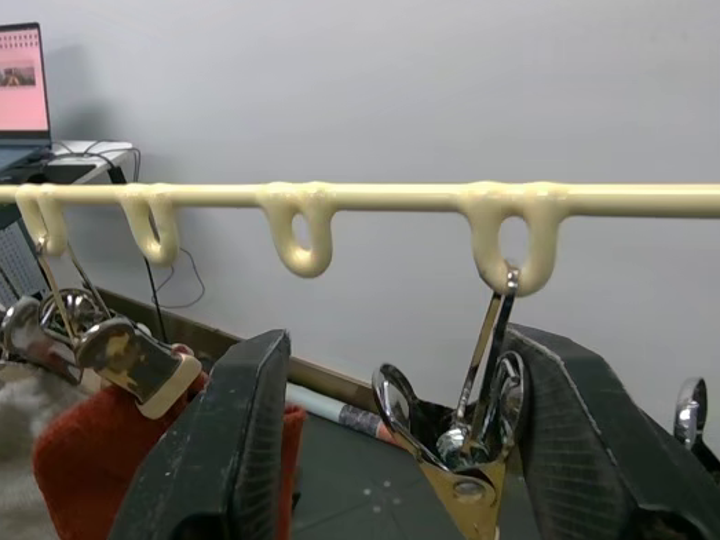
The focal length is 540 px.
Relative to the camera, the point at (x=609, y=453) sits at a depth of six centimetres.
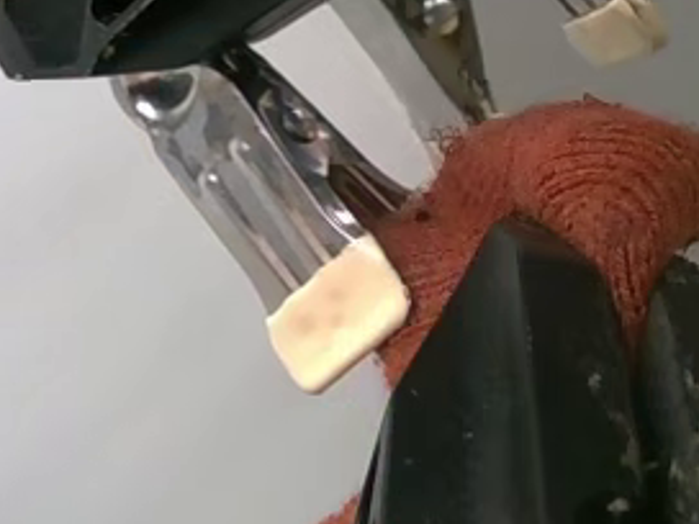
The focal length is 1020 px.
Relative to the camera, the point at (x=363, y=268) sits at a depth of eleven centimetres.
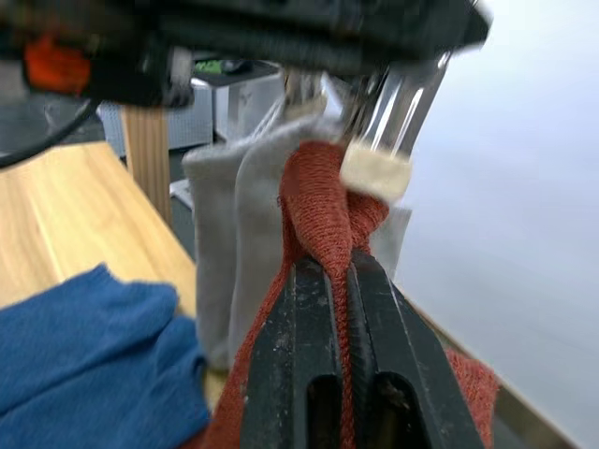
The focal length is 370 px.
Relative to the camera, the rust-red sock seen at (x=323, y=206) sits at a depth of nine centimetres.
